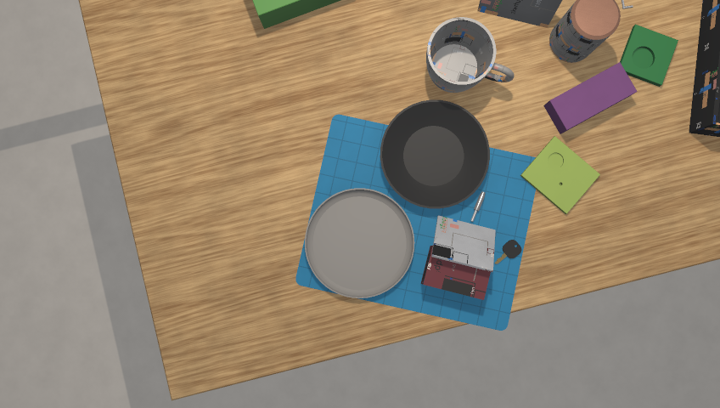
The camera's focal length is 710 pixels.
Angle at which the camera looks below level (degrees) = 86
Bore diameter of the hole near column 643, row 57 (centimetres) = 3.4
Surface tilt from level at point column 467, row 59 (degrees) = 0
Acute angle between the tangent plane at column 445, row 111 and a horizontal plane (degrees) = 36
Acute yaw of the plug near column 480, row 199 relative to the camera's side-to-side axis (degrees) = 68
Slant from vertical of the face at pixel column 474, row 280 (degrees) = 90
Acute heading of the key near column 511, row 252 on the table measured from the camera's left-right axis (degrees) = 39
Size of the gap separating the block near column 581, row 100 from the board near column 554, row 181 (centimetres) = 0.9
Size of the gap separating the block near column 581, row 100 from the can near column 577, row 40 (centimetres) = 3.2
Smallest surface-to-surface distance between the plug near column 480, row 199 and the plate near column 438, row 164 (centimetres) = 2.0
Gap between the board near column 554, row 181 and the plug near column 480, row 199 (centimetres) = 5.9
